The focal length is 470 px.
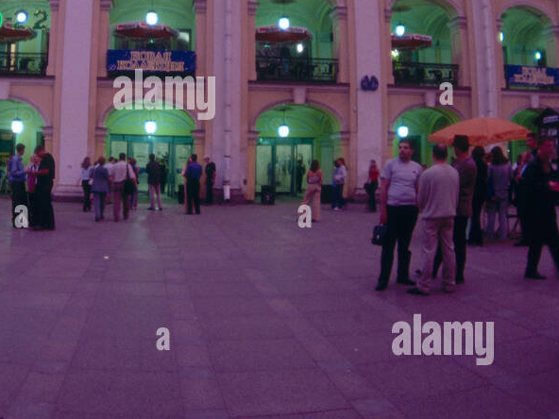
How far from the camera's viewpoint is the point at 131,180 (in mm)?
12536

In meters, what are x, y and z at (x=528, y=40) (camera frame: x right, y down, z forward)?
(11.40, -8.33, 24.86)

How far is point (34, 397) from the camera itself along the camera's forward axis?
307 centimetres

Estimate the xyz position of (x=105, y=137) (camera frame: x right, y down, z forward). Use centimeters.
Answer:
(-633, -258, 1582)

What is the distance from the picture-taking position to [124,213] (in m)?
12.3

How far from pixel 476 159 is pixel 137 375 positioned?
799 cm

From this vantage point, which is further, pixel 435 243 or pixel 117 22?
pixel 117 22

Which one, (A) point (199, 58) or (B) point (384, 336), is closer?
(B) point (384, 336)

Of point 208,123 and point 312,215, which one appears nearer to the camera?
point 312,215

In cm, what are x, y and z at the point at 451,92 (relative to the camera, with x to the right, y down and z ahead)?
(655, -487, 2037)

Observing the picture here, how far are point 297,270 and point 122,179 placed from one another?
6.50 metres

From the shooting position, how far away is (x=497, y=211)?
10675mm

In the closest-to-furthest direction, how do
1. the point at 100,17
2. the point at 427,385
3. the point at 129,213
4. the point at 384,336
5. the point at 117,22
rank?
1. the point at 427,385
2. the point at 384,336
3. the point at 129,213
4. the point at 100,17
5. the point at 117,22

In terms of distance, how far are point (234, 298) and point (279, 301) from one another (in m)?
0.52

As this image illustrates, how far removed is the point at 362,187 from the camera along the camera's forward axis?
19069 mm

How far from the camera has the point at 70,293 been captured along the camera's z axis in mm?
5299

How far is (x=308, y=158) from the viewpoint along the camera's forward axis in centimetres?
2228

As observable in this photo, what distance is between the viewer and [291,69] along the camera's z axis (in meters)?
19.8

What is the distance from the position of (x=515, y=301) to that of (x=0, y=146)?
1936 cm

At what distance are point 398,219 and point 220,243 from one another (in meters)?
3.88

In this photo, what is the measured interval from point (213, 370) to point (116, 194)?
851 cm

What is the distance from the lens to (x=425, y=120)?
22345mm

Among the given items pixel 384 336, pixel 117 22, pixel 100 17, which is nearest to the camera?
pixel 384 336
